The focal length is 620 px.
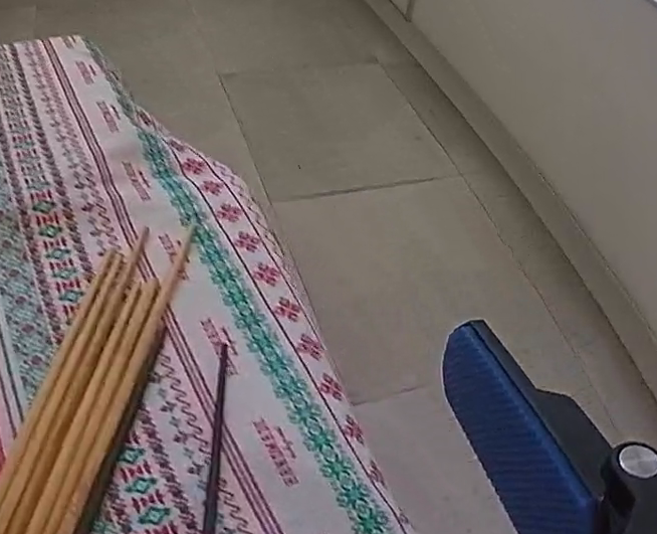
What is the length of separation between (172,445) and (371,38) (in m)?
0.992

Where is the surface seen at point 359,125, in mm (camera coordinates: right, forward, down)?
(50, 949, -218)

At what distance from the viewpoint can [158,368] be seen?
13.14 inches

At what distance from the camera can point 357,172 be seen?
874 millimetres

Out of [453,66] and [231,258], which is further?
[453,66]

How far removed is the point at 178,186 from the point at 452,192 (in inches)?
21.42

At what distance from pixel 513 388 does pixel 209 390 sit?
0.846ft

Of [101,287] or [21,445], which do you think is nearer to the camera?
[21,445]

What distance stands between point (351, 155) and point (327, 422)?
2.039ft

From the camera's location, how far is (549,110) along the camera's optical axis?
2.489 feet

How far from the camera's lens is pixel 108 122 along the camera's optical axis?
44.0 cm

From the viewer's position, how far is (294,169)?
0.859m

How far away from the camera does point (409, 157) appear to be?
36.11 inches

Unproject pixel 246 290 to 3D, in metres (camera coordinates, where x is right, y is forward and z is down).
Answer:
(-0.050, 0.378, 0.014)

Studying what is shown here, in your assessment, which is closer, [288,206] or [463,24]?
[288,206]

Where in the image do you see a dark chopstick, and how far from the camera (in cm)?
(88,514), 26.9 cm

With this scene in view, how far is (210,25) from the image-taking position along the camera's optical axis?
107.5 centimetres

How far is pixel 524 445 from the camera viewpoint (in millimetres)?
90
